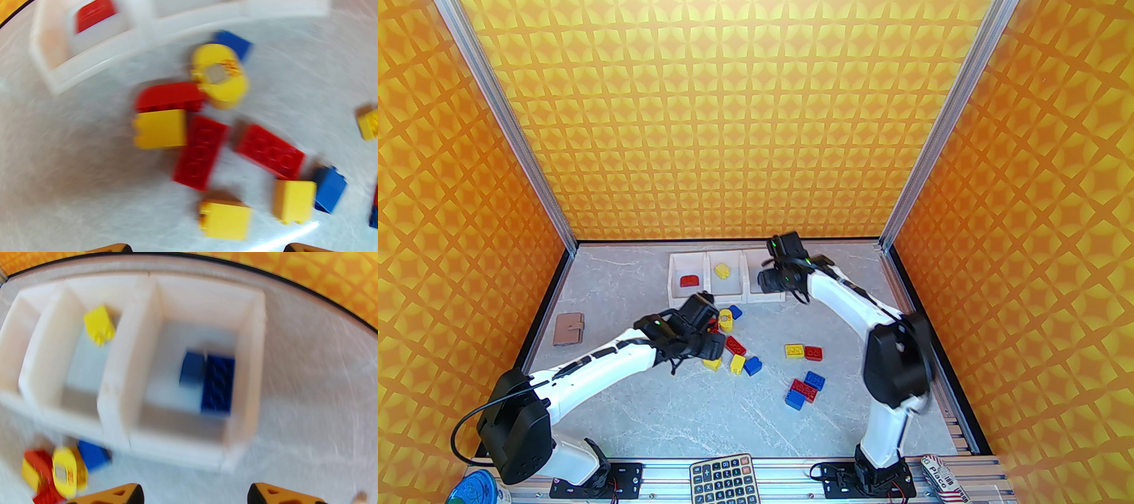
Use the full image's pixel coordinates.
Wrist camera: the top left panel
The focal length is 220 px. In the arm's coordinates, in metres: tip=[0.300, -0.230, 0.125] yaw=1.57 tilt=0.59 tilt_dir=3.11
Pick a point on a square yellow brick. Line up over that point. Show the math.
Square yellow brick: at (226, 218)
Spot straight below the gripper: (188, 206)
Offset right in the image ~ 0.032 m
Offset up in the image ~ -0.006 m
Image right, in the arm's axes = (cos(yaw), sin(yaw)) = (cos(1.57), sin(1.57)) = (0.001, 1.000)
Image up, in the arm's axes = (-sin(yaw), cos(yaw)) = (-1.000, 0.001)
Move = offset right * image right + offset up * image up = 0.032 * (0.001, 1.000) + (-0.006) * (-1.000, 0.001) = (0.006, 0.032) m
Goal = tip + move = (0.300, -0.230) + (0.006, 0.032) = (0.306, -0.198) m
Length of the move = sqrt(0.006**2 + 0.032**2) = 0.033 m
Lined up before moving (within 0.02 m)? 0.033 >= 0.02, so no
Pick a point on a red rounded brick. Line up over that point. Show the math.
Red rounded brick: at (94, 15)
Spot straight below the gripper: (188, 206)
Offset right in the image ~ -0.128 m
Offset up in the image ~ 0.228 m
Image right, in the arm's axes = (cos(yaw), sin(yaw)) = (cos(1.57), sin(1.57)) = (0.001, 1.000)
Image up, in the arm's axes = (-sin(yaw), cos(yaw)) = (-1.000, 0.001)
Move = offset right * image right + offset up * image up = -0.128 * (0.001, 1.000) + 0.228 * (-1.000, 0.001) = (-0.228, -0.128) m
Goal = tip + move = (0.300, -0.230) + (-0.228, -0.128) = (0.072, -0.358) m
Length of the move = sqrt((-0.228)**2 + (-0.128)**2) = 0.261 m
Lined up before moving (within 0.02 m)? 0.261 >= 0.02, so no
